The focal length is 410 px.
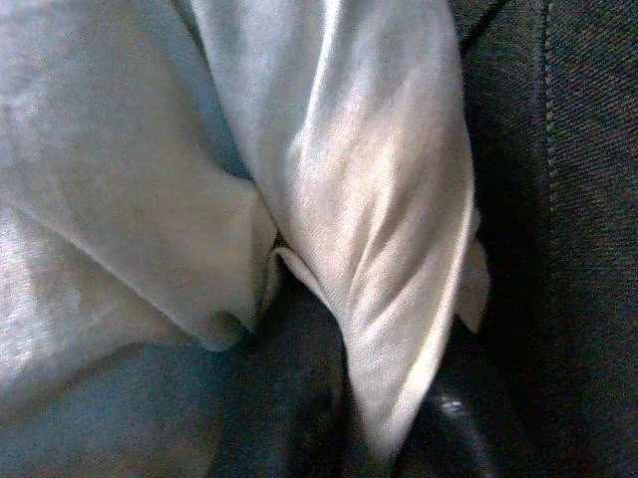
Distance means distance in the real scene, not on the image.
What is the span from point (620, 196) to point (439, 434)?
0.202 ft

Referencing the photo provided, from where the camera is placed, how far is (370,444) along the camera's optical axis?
61 mm

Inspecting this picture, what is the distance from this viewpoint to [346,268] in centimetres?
6.1

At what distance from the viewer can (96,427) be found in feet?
0.218

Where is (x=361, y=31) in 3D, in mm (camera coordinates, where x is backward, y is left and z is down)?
(-58, -6, -29)

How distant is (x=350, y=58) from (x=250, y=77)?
15mm

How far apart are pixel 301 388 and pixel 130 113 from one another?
1.80 inches

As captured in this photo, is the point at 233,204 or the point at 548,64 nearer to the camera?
the point at 233,204

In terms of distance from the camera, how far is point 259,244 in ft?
0.220

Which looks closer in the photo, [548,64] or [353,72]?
[353,72]

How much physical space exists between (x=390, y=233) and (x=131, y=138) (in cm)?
3.9

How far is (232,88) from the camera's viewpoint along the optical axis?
0.204 ft

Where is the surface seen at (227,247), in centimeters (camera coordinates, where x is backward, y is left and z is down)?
(-6.4, 1.4, 0.2)

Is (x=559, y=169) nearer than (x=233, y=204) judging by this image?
No

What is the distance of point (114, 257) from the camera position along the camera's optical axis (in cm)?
5.8

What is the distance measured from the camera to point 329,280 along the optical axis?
62 mm

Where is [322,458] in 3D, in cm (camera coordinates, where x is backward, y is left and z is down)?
(-5.8, -0.1, 3.2)

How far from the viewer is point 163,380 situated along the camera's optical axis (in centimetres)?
6.9

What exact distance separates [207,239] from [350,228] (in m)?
0.022

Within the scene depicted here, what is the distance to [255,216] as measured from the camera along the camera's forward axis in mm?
67
